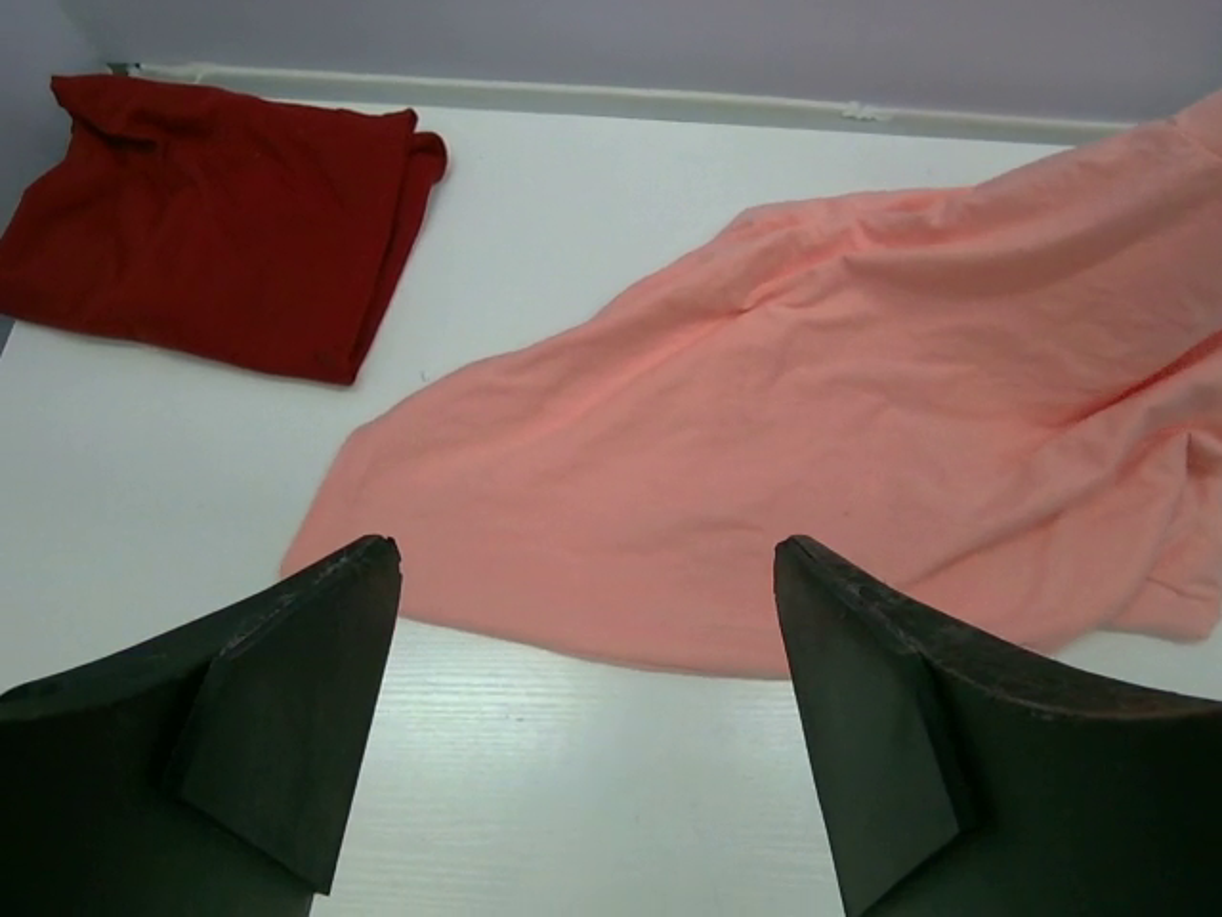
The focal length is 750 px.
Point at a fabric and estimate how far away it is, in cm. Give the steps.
Pixel: (214, 224)
Endpoints: (43, 179), (405, 256)
Size in the image = sqrt((405 - 43)^2 + (256 - 179)^2) = 370 px
Physical size ≈ 23.9 cm
Distance = focal length * physical size / size in the image = 750 * 23.9 / 370 = 48.4 cm
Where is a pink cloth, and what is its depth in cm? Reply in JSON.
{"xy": [961, 383], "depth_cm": 50.3}
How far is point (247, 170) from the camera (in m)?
0.510
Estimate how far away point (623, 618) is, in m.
0.435
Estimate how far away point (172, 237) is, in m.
0.492
